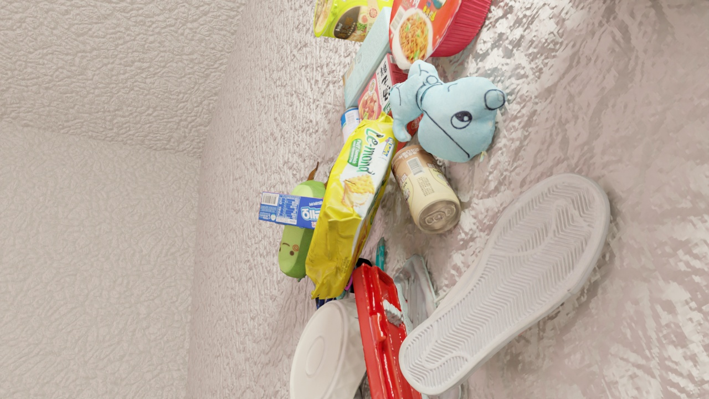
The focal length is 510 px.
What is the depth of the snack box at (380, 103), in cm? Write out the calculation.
Edges: (389, 52), (411, 137)
Real size parallel to the image plane ≈ 13.5 cm
Size in the image = sqrt((411 - 389)^2 + (137 - 52)^2) = 88 px
Depth = focal length * real size / size in the image = 510 * 13.5 / 88 = 78.2 cm
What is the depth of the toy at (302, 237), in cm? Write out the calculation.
Edges: (317, 162), (291, 277)
Real size parallel to the image plane ≈ 22.9 cm
Size in the image = sqrt((317 - 291)^2 + (277 - 162)^2) = 118 px
Depth = focal length * real size / size in the image = 510 * 22.9 / 118 = 99.0 cm
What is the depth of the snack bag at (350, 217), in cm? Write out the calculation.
Edges: (383, 112), (317, 298)
Real size parallel to the image plane ≈ 26.8 cm
Size in the image = sqrt((383 - 317)^2 + (298 - 112)^2) = 197 px
Depth = focal length * real size / size in the image = 510 * 26.8 / 197 = 69.4 cm
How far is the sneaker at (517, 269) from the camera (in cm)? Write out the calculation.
Edges: (594, 181), (427, 394)
Real size parallel to the image plane ≈ 25.0 cm
Size in the image = sqrt((594 - 427)^2 + (394 - 181)^2) = 271 px
Depth = focal length * real size / size in the image = 510 * 25.0 / 271 = 47.0 cm
